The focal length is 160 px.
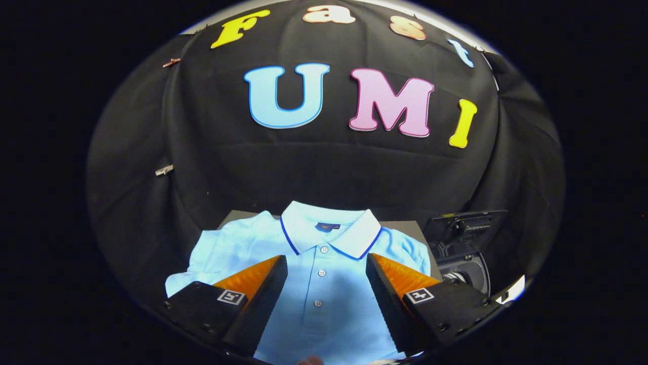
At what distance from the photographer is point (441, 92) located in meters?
0.481

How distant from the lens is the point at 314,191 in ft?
2.547

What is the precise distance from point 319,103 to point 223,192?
71.6cm

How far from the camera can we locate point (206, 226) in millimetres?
788

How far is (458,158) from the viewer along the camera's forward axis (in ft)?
2.189

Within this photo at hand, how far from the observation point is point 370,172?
72.4cm

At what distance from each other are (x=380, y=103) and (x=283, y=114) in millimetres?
385

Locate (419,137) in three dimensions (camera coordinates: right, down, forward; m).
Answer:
(0.410, -0.246, 0.625)

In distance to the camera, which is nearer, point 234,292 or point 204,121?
point 234,292

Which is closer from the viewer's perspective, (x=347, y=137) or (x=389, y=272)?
(x=389, y=272)

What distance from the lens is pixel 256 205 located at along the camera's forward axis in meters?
0.815

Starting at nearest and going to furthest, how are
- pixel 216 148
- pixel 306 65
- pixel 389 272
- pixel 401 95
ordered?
pixel 389 272, pixel 306 65, pixel 401 95, pixel 216 148

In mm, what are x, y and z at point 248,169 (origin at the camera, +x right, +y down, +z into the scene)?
(-371, -83, 693)

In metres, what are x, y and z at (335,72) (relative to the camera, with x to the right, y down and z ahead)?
(0.026, -0.490, 0.474)

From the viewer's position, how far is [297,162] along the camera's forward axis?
0.691 metres

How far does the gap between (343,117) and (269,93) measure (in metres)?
0.318

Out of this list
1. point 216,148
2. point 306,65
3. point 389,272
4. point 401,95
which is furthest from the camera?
point 216,148

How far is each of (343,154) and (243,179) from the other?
0.497m

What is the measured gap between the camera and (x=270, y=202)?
0.806m

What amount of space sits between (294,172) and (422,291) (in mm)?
698

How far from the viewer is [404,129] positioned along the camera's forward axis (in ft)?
1.993

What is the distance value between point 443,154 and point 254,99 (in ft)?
3.008

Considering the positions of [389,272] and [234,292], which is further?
[389,272]
